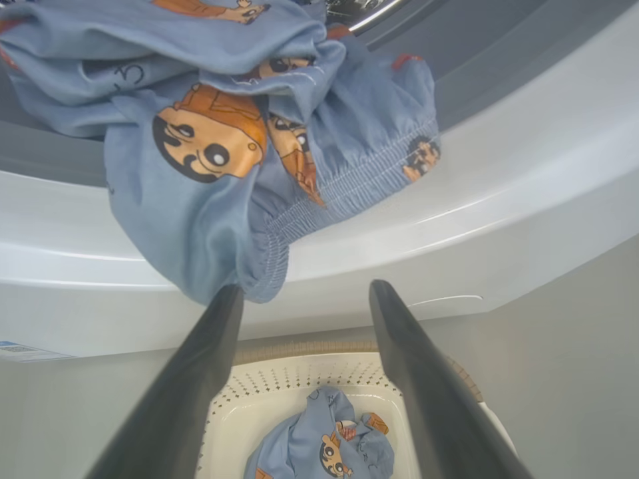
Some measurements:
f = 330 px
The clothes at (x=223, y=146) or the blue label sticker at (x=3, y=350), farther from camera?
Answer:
The blue label sticker is deeper.
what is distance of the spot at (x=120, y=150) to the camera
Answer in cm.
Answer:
Maybe 11.4 cm.
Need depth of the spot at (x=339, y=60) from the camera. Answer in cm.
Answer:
Close to 12.4 cm.
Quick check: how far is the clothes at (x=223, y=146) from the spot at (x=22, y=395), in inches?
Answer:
17.7 in or so.
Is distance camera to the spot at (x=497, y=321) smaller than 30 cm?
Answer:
no
